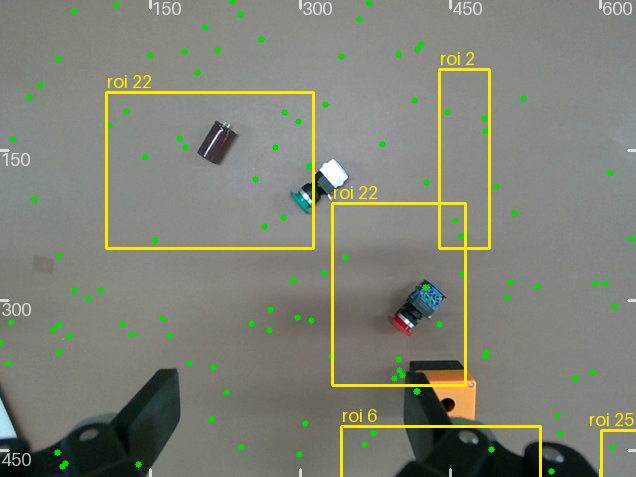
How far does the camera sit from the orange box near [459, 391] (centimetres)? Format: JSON {"result_cm": 51.7}
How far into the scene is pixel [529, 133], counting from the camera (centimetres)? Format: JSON {"result_cm": 53.0}
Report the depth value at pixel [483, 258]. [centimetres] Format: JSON {"result_cm": 55.5}
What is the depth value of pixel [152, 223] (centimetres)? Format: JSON {"result_cm": 55.3}
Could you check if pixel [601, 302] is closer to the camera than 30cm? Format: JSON {"result": false}
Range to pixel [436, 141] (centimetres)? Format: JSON {"result_cm": 53.3}
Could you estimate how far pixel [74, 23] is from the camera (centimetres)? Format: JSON {"result_cm": 51.7}
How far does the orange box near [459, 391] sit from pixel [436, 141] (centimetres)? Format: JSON {"result_cm": 34.3}
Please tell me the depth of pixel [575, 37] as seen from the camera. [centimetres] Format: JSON {"result_cm": 51.3}
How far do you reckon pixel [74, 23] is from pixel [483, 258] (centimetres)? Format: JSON {"result_cm": 65.5}
